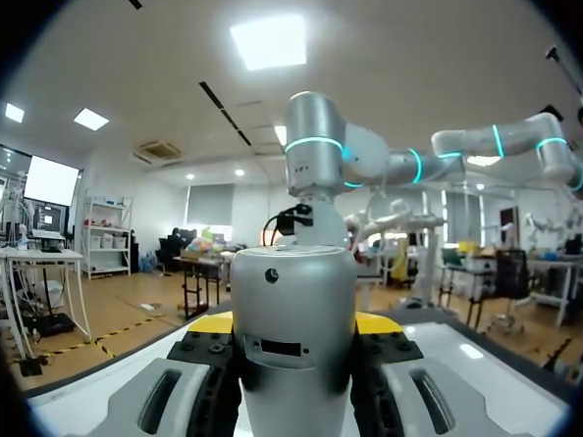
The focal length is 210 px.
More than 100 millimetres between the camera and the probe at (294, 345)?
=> no
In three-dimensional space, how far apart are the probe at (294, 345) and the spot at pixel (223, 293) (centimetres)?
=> My estimate is 346.0 centimetres.
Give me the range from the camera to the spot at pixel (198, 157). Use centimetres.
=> Somewhere near 396.4 centimetres.
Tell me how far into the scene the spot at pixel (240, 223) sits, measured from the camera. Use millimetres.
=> The camera is 5088 millimetres from the spot at pixel (240, 223).
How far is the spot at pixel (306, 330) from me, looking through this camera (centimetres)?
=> The camera is 6.5 centimetres from the spot at pixel (306, 330).
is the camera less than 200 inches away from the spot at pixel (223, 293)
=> yes
